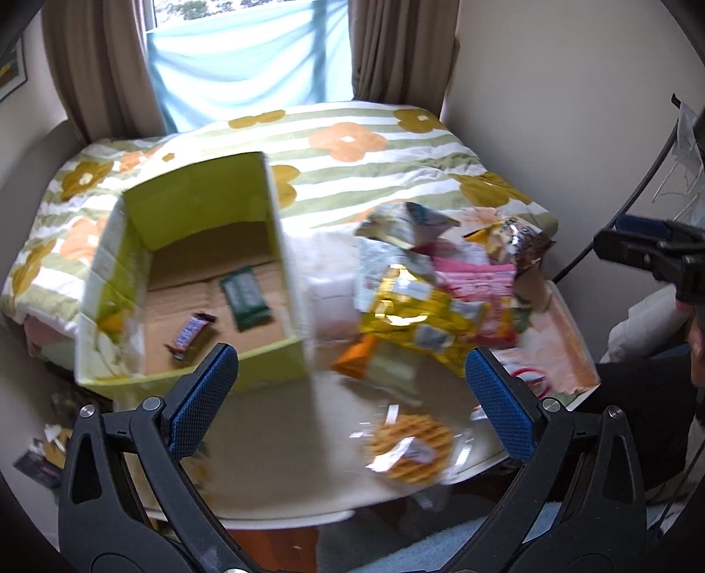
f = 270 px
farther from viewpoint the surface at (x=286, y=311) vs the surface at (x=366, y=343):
the surface at (x=286, y=311)
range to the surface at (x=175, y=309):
32.2 cm
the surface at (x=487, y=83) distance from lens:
85.5 cm
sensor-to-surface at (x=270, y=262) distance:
37.9 cm
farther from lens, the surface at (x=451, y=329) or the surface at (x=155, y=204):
the surface at (x=155, y=204)
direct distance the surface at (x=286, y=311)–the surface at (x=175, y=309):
16.8 cm
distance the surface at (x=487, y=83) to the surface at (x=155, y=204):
125.5 cm
